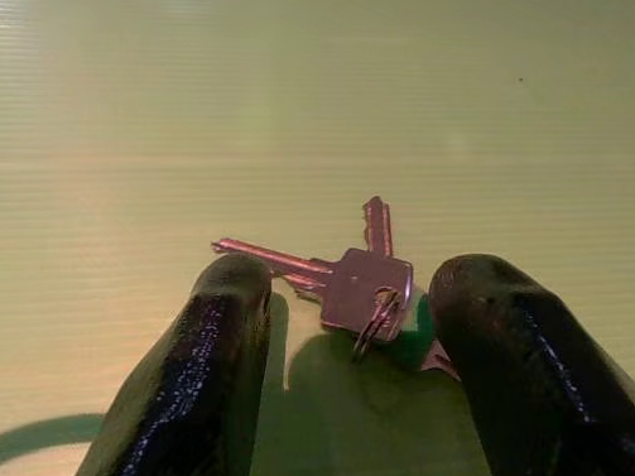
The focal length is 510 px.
Question: Estimate the real-world distance between the point at 71,263 and the point at 431,179. I need it in m. Round it.
Answer: 0.10

Question: Work out how far the point at 431,179 is from the camera's viewpoint. I need it in m. Round it.
Answer: 0.15

Question: What's the distance from my viewpoint to the point at 71,263 in m? Round it.
Answer: 0.12

Question: checking depth order, the point at 191,395 or the point at 13,83 nearer the camera?
Answer: point at 191,395

Question: Of the point at 158,46 and the point at 29,191, which one is farther from the camera?
Answer: point at 158,46

Question: Depth estimate for the point at 148,357, please. I need it in m. Round it.
Answer: 0.07

